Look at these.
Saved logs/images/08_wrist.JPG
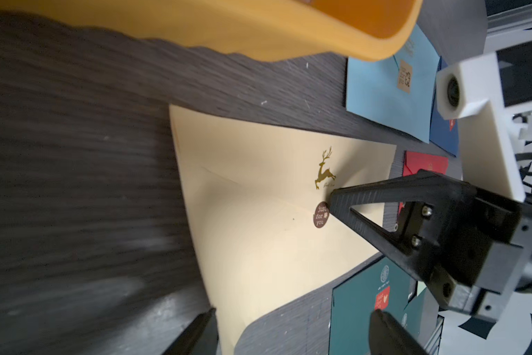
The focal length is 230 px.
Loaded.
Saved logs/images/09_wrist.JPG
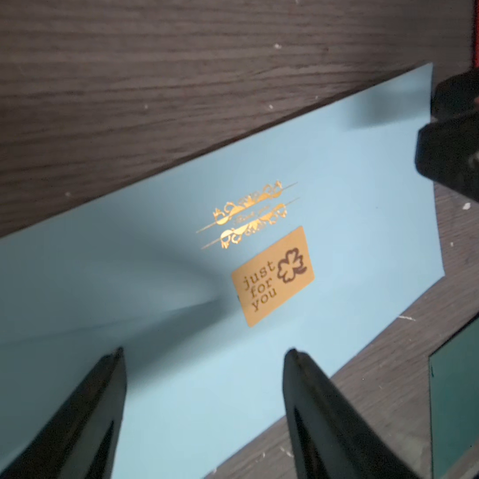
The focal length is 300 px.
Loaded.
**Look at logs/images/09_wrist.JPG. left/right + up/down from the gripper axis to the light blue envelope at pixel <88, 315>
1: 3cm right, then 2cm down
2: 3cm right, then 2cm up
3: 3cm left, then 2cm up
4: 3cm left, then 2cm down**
3

